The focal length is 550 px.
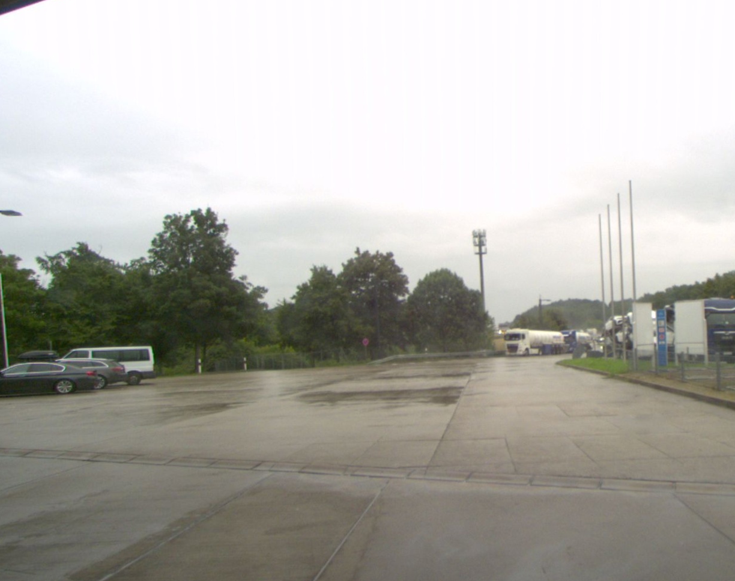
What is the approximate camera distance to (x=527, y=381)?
843 inches

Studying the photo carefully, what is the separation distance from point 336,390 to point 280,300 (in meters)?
41.0

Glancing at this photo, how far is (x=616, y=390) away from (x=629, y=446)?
960cm

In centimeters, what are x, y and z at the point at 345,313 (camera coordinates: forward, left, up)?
(5681, 166, -234)

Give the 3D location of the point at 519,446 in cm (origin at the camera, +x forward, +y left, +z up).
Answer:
(810, -237, -242)

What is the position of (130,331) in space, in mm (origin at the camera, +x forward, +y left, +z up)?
(46893, 17066, -3344)

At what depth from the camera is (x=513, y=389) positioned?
59.6 ft

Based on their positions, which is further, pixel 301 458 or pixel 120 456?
pixel 120 456

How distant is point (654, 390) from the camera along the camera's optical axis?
49.8 feet

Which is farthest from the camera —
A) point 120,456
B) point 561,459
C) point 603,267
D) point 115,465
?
point 603,267

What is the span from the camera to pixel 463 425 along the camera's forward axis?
35.3ft

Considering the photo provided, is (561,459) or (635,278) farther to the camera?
(635,278)

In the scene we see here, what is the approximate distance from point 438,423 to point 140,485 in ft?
18.2

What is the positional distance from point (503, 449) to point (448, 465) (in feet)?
4.15

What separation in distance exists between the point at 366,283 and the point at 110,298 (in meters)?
22.8

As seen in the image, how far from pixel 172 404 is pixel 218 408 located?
259 cm

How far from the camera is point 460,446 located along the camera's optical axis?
857 cm

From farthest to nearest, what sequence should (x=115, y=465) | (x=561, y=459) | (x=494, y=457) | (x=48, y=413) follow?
(x=48, y=413), (x=115, y=465), (x=494, y=457), (x=561, y=459)

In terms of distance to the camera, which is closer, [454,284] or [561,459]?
[561,459]

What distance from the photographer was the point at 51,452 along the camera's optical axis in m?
10.8

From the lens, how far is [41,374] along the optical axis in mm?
25834

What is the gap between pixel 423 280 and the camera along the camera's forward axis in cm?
6702

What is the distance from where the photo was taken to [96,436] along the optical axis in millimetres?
12405
